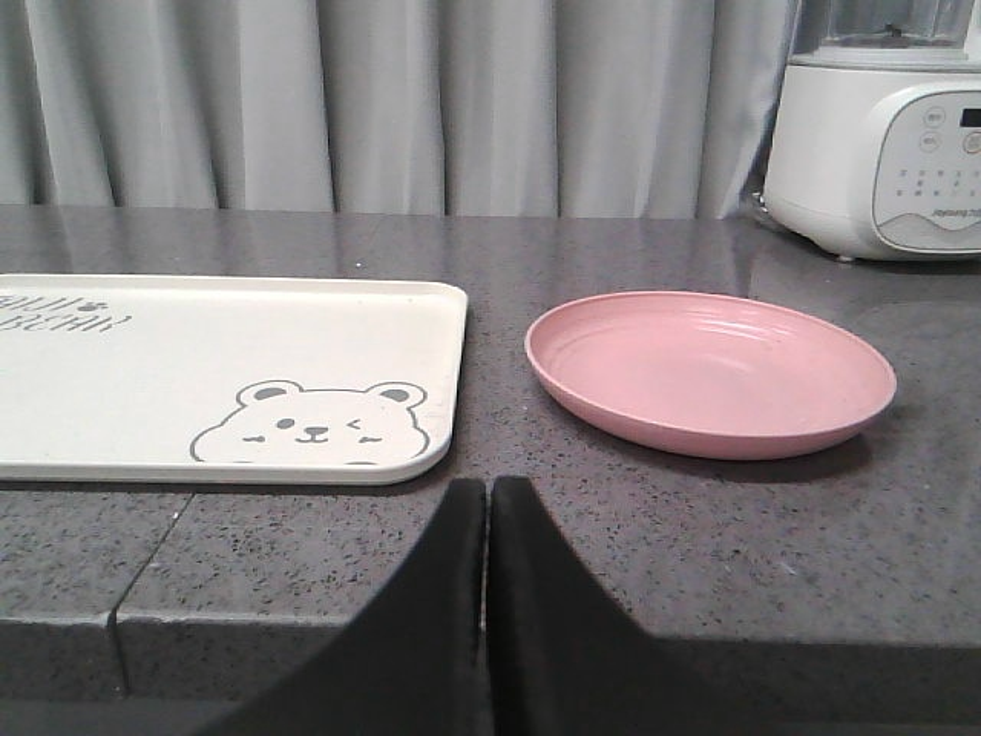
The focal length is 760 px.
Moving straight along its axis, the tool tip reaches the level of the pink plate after 12.3 in.
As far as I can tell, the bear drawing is 15.5 in from the camera.
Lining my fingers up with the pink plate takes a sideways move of 4.5 in to the right.
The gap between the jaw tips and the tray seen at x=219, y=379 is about 14.1 in.
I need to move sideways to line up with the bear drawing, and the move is 4.1 in to the left.
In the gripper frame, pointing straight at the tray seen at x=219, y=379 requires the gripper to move down.
